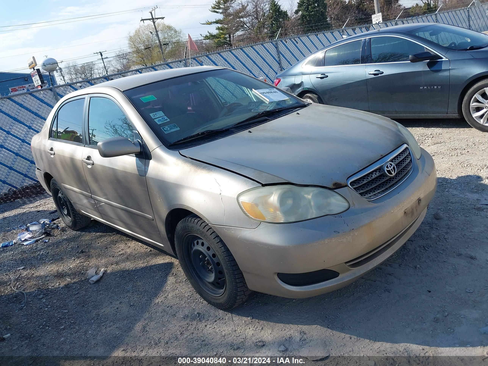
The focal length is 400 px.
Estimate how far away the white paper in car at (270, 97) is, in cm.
401.2
